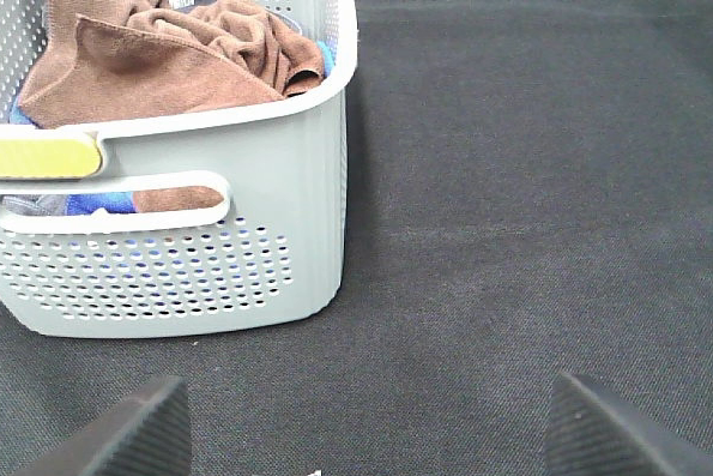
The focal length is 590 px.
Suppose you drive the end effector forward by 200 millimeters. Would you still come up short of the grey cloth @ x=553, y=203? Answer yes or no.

yes

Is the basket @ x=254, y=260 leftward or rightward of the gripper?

Left, no doubt.

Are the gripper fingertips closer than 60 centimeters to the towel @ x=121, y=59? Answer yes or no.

yes

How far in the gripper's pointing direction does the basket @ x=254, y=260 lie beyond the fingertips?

It's 9.1 inches.

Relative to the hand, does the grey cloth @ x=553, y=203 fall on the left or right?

I'd say right.

